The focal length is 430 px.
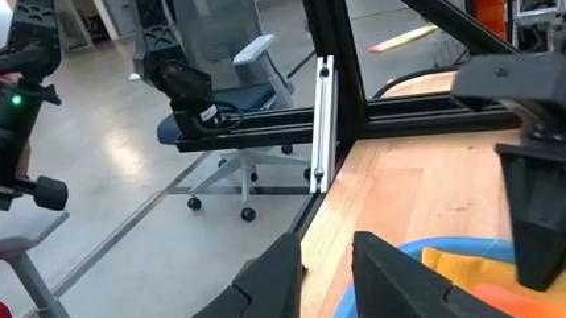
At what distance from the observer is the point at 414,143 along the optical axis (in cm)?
47.1

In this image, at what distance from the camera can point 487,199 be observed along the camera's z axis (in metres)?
0.353

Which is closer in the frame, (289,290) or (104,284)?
(289,290)

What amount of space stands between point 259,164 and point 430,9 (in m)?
1.985

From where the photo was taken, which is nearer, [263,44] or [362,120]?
[362,120]

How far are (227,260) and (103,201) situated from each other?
4.260 feet

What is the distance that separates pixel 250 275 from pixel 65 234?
2.715 meters

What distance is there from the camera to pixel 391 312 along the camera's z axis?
7.6cm

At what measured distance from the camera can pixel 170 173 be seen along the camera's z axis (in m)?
2.730

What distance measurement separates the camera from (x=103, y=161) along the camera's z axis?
331.9 centimetres

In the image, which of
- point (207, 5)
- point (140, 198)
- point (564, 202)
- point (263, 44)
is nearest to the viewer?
point (564, 202)

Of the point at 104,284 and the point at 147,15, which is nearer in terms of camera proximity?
the point at 147,15

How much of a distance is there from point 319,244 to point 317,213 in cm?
4.9

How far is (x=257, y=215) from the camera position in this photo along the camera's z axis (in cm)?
199.2

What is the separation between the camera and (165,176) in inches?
107.02

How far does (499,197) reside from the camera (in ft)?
1.154

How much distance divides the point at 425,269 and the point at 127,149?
11.650ft

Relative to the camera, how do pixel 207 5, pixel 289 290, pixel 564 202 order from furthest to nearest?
pixel 207 5 → pixel 564 202 → pixel 289 290

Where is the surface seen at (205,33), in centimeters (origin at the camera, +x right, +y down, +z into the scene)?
(-37.4, -60.0, 206.8)

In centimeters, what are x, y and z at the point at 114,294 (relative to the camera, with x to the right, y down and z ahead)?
(-72.7, 58.5, 180.2)

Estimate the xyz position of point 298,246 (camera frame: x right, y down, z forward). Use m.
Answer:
(0.004, 0.020, 0.095)

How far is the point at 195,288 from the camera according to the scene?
167.1cm

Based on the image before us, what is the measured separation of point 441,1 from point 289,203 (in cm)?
163.7
